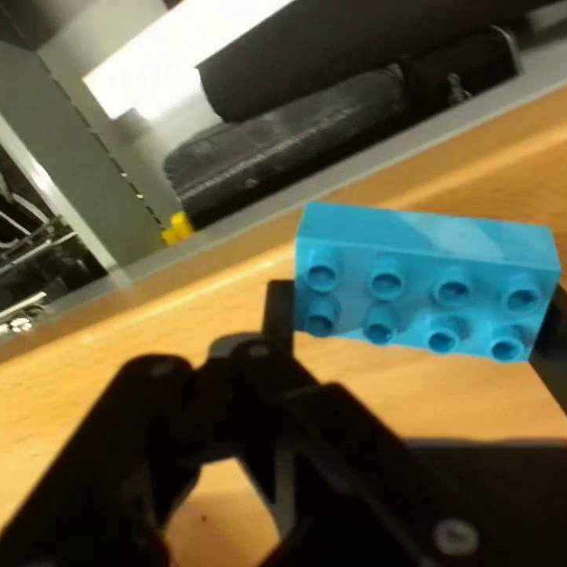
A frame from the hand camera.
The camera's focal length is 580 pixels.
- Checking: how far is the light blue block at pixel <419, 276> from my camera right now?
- 14.1 cm
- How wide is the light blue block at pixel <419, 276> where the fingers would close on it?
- 3.5 cm
